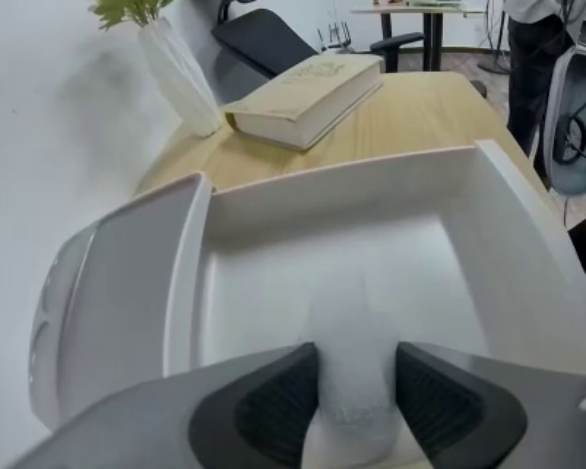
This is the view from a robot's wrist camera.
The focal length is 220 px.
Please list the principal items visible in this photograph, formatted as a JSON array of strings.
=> ["gripper", "white open container", "grey panel", "thick cream book", "white vase", "green leaves", "wooden table", "black chair", "person", "wall"]
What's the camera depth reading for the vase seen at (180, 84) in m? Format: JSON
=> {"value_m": 0.326}
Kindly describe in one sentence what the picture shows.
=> The picture shows a gripper with dark fingertips positioned over an open white container on a wooden table, with a thick book, a vase, office chairs and a partly visible person in the surroundings.
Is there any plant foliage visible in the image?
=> Yes, green leaves are visible near the upper left of the image.
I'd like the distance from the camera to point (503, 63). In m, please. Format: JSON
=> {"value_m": 1.511}
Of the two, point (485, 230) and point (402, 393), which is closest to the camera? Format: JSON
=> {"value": "point (402, 393)"}
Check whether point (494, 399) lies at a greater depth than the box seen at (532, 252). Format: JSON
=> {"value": false}
